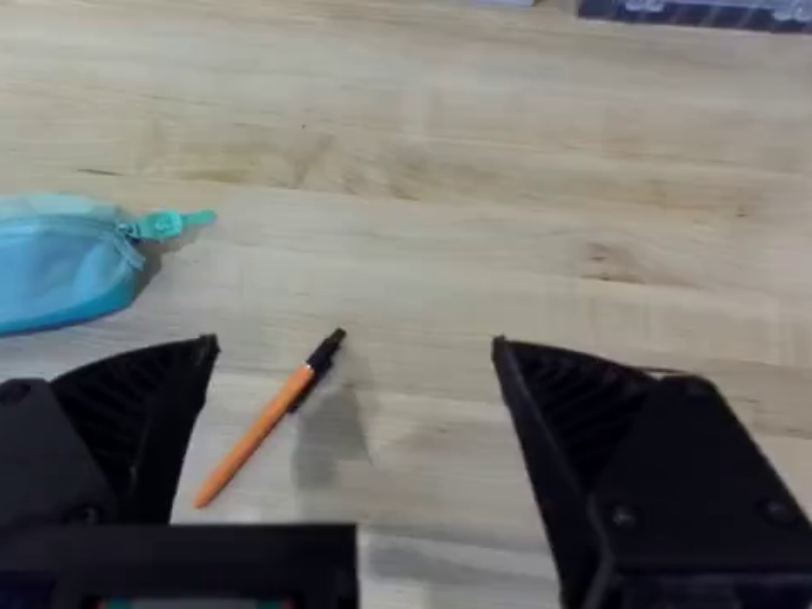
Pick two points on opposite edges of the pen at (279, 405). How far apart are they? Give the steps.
Real size ≈ 14.6 cm
Edge pixels: (194, 503), (344, 331)
Size in pixels = √((344 - 194)² + (503 - 331)²) = 228 px
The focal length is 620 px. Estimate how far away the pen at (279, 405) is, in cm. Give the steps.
Distance from the camera = focal length × real size / size in pixels = 620 × 14.6 / 228 = 39.7 cm
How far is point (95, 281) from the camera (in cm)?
39.7
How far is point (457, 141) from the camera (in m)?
0.45
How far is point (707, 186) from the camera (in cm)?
43.3
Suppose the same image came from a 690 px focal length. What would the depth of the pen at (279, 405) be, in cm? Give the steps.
Distance from the camera = focal length × real size / size in pixels = 690 × 14.6 / 228 = 44.2 cm
